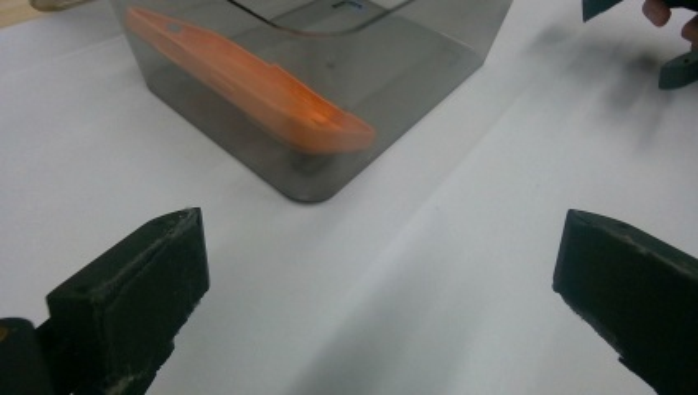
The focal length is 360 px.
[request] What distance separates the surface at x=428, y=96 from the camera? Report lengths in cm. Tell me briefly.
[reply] From the lens, the surface at x=428, y=96 is about 23.5 centimetres away.
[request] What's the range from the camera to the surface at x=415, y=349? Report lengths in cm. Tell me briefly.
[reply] The camera sees the surface at x=415, y=349 at a depth of 15.5 centimetres.
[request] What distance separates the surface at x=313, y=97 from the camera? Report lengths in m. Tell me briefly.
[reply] Looking through the camera, the surface at x=313, y=97 is about 0.139 metres away.
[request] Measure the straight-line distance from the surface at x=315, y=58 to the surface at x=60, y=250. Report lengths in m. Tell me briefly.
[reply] Going straight from the surface at x=315, y=58 to the surface at x=60, y=250 covers 0.150 metres.
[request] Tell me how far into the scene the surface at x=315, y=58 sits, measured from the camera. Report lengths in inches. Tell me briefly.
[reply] From the viewpoint of this photo, the surface at x=315, y=58 is 4.8 inches away.
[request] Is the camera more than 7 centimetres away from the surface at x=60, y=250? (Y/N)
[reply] Y
